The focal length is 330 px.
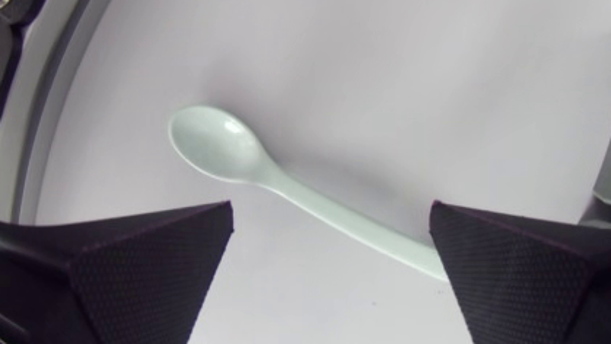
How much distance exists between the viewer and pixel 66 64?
106 mm

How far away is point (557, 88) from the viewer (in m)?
0.137

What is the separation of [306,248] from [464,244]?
0.227 feet

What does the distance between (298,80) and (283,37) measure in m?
0.019

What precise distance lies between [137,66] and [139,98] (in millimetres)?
13

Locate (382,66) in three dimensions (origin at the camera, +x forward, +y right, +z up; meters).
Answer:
(0.127, 0.031, 0.043)

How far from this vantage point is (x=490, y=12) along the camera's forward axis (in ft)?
0.419

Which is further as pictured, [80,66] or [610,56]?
[610,56]

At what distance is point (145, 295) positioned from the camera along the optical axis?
58 millimetres

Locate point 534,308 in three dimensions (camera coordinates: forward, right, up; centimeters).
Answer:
(5.2, 4.5, -3.0)

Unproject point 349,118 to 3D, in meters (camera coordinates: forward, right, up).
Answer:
(0.129, 0.017, 0.021)

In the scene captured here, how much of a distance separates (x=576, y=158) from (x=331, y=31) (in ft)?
0.510

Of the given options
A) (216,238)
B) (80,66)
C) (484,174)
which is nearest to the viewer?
(216,238)

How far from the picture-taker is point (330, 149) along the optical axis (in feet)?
0.427

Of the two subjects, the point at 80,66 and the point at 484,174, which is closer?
the point at 80,66

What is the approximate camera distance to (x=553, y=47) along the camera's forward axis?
13.3cm

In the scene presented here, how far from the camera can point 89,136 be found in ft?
0.396

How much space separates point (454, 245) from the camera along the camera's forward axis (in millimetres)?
87

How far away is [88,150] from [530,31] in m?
0.219

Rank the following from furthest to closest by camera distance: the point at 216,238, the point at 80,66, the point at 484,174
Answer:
the point at 484,174, the point at 80,66, the point at 216,238

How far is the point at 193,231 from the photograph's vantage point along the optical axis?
7.9 centimetres

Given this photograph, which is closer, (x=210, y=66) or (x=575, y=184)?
(x=210, y=66)
